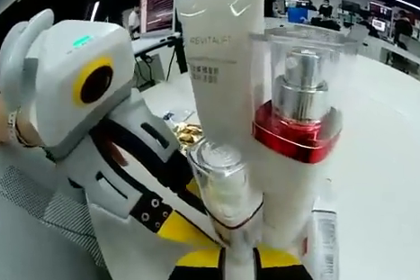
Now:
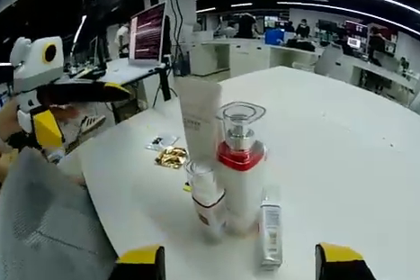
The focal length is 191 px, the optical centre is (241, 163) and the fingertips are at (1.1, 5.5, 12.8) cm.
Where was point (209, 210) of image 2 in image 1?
[234, 232]
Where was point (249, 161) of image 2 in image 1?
[321, 145]
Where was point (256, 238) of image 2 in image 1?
[301, 259]
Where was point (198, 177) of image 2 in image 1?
[215, 176]
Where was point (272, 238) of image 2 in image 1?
[328, 264]
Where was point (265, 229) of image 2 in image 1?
[319, 249]
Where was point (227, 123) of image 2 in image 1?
[279, 59]
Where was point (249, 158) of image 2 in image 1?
[319, 140]
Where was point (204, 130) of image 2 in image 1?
[226, 81]
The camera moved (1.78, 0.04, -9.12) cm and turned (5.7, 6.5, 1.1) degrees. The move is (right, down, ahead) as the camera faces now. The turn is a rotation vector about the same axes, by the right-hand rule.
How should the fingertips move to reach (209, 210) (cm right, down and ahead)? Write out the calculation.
In image 1: (234, 232)
Lens distortion: small
Corrected for the turn = (234, 232) rotated by (-5.7, -6.5, -1.1) degrees = (213, 256)
Shift in y = 256 − 210 = 46 px
Pixels from centre = 256 − 163 = 93 px
Depth = (focal length × move down − pixels from centre × move ahead) ÷ shift = (191 × 0.04 − 93 × (-9.12)) ÷ 46 = (7.64 − (-848.16)) ÷ 46 = 855.8 ÷ 46 = 18.6 cm
Right of the camera = (x − centre x) × depth ÷ focal length = (209 − 241) × 18.6 ÷ 191 = -3.1 cm
Down from the camera = (y − centre y) × depth ÷ focal length = (210 − 163) × 18.6 ÷ 191 = 4.6 cm
Offset = (right, down, depth) − fingertips = (-3.1, 4.6, 18.6) − (1.1, 5.5, 12.8) = (-4.2, -0.9, 5.8) cm
Between the fingers? no
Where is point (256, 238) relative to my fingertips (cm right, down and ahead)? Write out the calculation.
In image 1: (301, 259)
Lens distortion: too large to triangulate
Estimated depth ≈ 23.9 cm
Right of the camera ≈ 2.1 cm
Down from the camera ≈ 9.9 cm
Offset = (right, down, depth) − fingertips = (2.1, 9.9, 23.9) − (1.1, 5.5, 12.8) = (1.0, 4.4, 11.1) cm
Between the fingers? no
